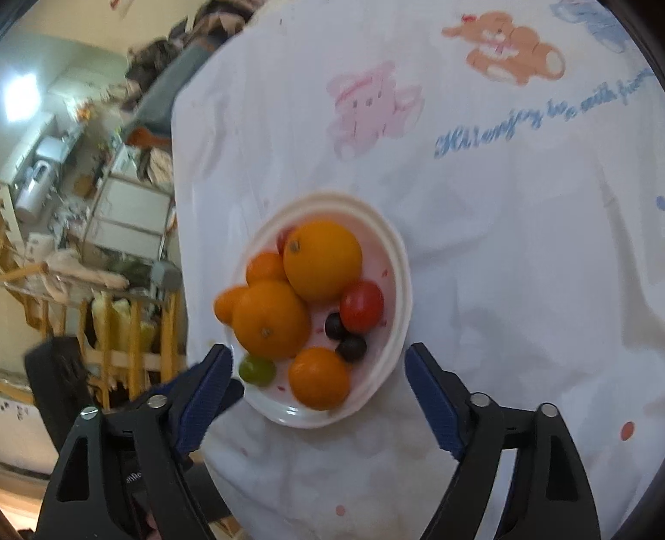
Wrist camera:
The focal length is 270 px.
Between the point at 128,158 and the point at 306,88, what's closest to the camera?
The point at 306,88
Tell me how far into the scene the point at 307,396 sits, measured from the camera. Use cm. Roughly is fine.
16cm
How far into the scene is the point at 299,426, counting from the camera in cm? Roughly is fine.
17cm
